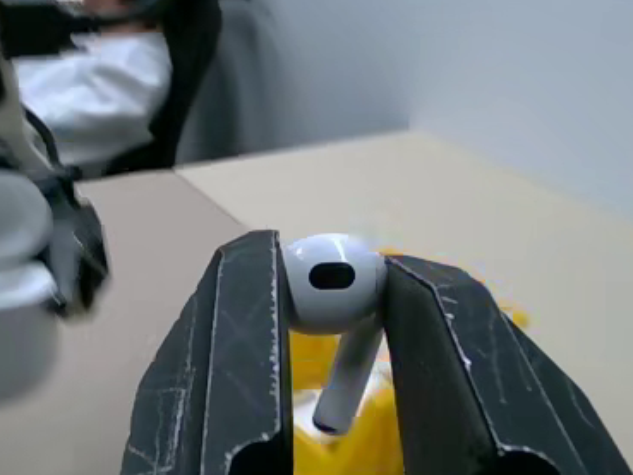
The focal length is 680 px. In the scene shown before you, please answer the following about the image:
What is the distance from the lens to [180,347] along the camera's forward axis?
68 millimetres

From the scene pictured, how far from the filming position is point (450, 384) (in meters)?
0.07

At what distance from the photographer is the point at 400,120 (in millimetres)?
983

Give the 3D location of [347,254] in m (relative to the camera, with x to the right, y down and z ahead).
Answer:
(0.004, 0.002, 0.097)

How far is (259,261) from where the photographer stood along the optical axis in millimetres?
83

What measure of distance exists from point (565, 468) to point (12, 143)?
210mm

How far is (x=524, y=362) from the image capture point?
0.07 m

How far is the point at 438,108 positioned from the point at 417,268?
863 mm

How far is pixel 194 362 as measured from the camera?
6.6cm

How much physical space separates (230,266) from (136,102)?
1052mm

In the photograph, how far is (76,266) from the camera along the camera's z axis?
14.5 centimetres

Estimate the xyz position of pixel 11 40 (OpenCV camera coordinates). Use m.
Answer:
(-0.097, -0.063, 0.208)

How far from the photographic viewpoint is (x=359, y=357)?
10.8 cm

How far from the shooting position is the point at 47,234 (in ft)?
0.50

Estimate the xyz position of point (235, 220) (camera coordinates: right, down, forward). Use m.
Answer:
(-0.085, -0.018, 0.710)
